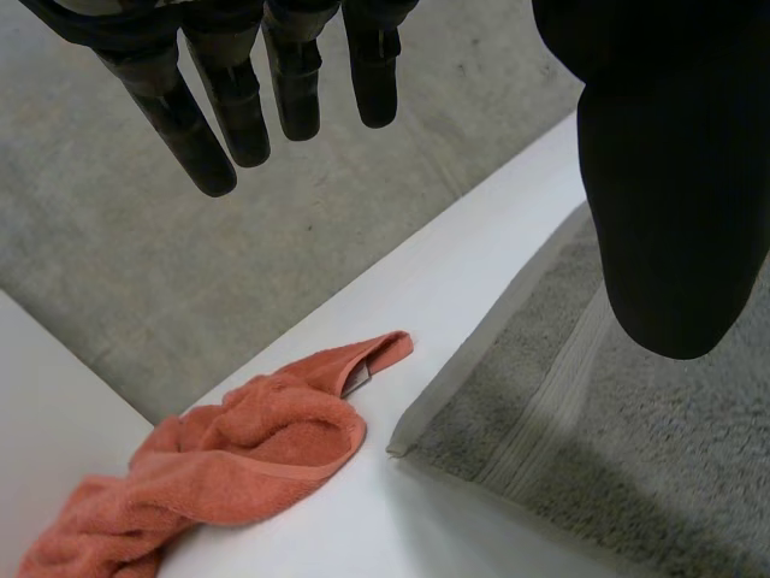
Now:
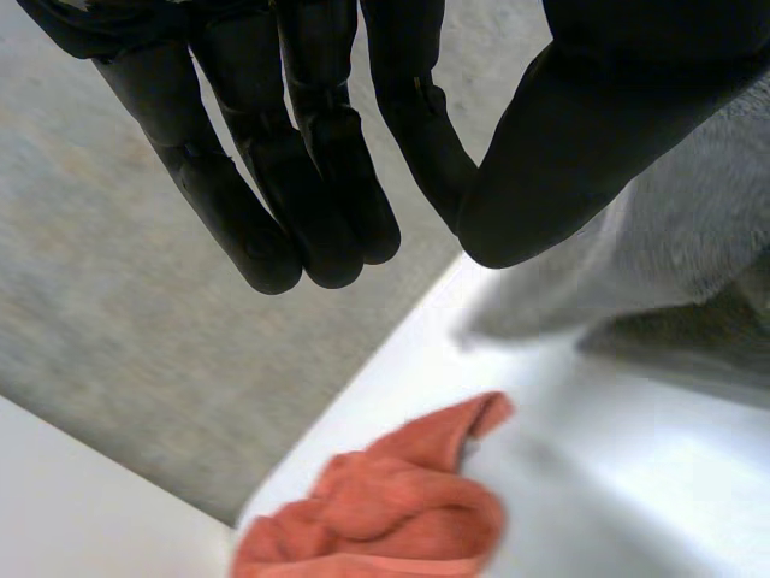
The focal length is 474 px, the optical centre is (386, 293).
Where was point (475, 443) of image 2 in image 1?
[368, 374]
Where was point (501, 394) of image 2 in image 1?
[403, 334]
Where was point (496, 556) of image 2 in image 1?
[341, 471]
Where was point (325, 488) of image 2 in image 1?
[230, 397]
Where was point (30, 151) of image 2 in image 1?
[26, 26]
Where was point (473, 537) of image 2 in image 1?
[327, 450]
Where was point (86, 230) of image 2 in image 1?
[69, 116]
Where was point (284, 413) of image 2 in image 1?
[232, 336]
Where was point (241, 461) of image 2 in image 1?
[182, 373]
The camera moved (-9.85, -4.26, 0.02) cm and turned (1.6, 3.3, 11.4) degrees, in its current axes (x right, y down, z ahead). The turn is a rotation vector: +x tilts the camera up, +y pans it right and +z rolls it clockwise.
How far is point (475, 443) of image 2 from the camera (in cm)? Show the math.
In image 1: (368, 374)
Lens distortion: small
Without the rotation = (368, 374) rotated by (-1.6, -3.3, -11.4) degrees = (358, 393)
Disparity in x = 358 - 475 = -117 px
Pixels from centre = 358 - 386 = -28 px
Depth = (focal length × move right - pixels from centre × move ahead) / disparity = (474 × (-9.85) - (-28) × 0.02) / (-117) = (-4668.9 - (-0.56)) / (-117) = -4668.34 / (-117) = 39.9 cm
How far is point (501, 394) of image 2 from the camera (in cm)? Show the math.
In image 1: (403, 334)
Lens distortion: small
Without the rotation = (403, 334) rotated by (-1.6, -3.3, -11.4) degrees = (385, 346)
Disparity in x = 385 - 501 = -116 px
Pixels from centre = 385 - 386 = -1 px
Depth = (focal length × move right - pixels from centre × move ahead) / disparity = (474 × (-9.85) - (-1) × 0.02) / (-116) = (-4668.9 - (-0.02)) / (-116) = -4668.88 / (-116) = 40.2 cm
